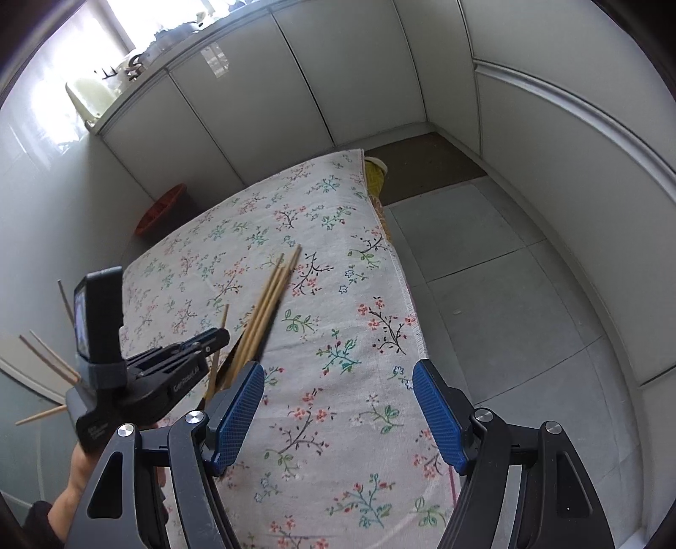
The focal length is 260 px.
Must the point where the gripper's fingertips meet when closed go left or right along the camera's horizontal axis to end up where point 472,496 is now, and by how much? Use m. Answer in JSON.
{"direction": "right", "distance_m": 0.031}

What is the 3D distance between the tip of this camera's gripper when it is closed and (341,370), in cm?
8.7

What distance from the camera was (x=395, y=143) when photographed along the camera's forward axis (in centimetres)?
93.5

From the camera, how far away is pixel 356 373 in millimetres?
206

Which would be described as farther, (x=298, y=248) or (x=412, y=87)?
(x=412, y=87)

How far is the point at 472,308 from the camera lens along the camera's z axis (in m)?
0.514

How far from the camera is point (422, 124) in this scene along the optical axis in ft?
2.831

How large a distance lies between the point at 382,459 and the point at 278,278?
214 millimetres

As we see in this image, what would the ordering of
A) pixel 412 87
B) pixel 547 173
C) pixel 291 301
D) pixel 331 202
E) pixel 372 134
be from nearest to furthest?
pixel 291 301, pixel 331 202, pixel 547 173, pixel 412 87, pixel 372 134

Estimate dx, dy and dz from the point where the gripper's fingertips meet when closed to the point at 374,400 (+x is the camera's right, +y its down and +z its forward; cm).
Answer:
(2.5, 4.4, 6.0)

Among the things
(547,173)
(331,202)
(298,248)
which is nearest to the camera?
(298,248)

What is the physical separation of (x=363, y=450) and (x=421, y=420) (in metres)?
0.049

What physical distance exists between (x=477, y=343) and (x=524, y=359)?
0.365ft

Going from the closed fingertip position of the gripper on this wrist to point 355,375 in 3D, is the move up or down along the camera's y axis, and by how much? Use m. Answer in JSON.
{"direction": "down", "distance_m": 0.027}

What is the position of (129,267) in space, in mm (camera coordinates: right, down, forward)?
(-529, -75, 495)

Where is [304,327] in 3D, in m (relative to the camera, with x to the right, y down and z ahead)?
(-0.034, 0.029, 0.250)

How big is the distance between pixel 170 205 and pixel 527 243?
1065 mm

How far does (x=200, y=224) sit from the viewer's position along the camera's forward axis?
436mm

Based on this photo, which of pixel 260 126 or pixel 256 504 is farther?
pixel 260 126

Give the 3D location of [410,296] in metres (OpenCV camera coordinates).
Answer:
(0.069, -0.001, 0.248)

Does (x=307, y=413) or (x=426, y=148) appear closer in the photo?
(x=307, y=413)

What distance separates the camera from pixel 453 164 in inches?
30.35

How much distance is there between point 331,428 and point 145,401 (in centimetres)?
13.9

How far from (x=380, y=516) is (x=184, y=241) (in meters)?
0.514

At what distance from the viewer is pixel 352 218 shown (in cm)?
31.1

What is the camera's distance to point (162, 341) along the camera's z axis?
0.316 meters

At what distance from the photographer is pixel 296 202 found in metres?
0.360
